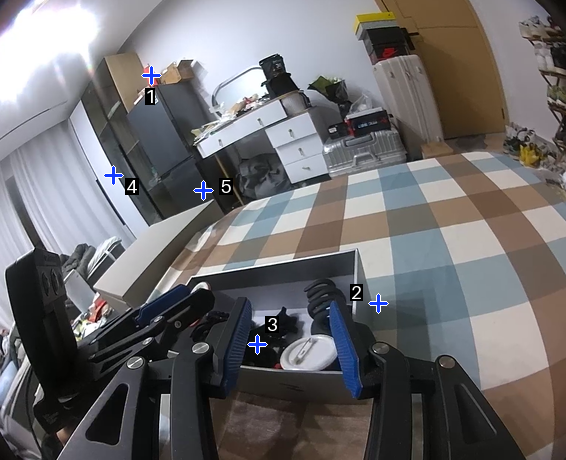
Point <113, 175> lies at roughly 221 centimetres from the camera.
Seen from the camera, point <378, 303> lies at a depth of 19 centimetres.
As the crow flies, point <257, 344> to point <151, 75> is 259 centimetres.
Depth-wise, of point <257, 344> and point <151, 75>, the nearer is point <257, 344>.
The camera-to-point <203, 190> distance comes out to 192 centimetres.
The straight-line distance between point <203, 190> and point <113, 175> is 148 centimetres.
